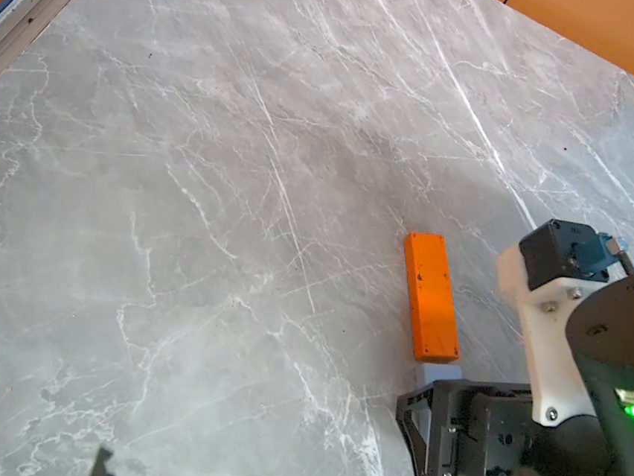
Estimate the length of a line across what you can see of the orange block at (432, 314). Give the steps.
Actual size: about 8.9 cm
Opposite edges: (426, 234), (437, 361)
Size in pixels = sqrt((437 - 426)^2 + (361 - 234)^2) = 127 px
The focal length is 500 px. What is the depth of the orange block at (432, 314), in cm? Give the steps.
Distance = focal length * actual size / size in pixels = 500 * 8.9 / 127 = 35.0 cm
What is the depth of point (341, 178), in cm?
40.3
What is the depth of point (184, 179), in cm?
36.5
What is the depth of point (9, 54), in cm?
36.8
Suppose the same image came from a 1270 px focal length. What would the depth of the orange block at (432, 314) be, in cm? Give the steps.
Distance = focal length * actual size / size in pixels = 1270 * 8.9 / 127 = 89.0 cm
